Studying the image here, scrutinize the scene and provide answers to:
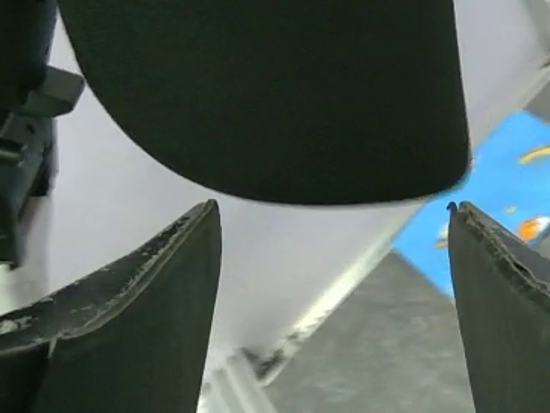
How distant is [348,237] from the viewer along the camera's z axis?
3.125 feet

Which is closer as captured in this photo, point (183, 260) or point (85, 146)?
point (183, 260)

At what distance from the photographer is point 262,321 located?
959mm

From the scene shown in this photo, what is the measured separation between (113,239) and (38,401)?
753mm

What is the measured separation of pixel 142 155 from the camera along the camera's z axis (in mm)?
757

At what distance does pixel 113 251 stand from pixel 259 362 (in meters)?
0.302

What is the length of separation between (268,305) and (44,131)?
0.705 meters

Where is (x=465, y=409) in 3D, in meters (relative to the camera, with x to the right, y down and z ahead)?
(0.219, 0.232, 0.679)

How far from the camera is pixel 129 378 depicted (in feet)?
0.291

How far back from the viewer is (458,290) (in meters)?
0.136

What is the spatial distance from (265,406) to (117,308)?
81.8 cm

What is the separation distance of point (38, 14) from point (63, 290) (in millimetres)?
159

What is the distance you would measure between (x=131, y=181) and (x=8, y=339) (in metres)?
0.709

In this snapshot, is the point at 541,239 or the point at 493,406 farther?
the point at 541,239

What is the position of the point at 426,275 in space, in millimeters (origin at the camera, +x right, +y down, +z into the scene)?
(209, 95, 811)

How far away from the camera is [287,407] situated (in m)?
0.840

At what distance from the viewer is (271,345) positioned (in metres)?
0.971

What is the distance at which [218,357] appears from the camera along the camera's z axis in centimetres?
95.8

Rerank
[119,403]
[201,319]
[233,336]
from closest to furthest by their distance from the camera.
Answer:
[119,403] → [201,319] → [233,336]

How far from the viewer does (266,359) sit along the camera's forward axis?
952 mm

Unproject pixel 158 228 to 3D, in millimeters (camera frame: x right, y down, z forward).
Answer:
(-151, 28, 812)

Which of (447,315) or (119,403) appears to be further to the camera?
(447,315)

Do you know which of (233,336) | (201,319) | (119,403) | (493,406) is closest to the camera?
(119,403)
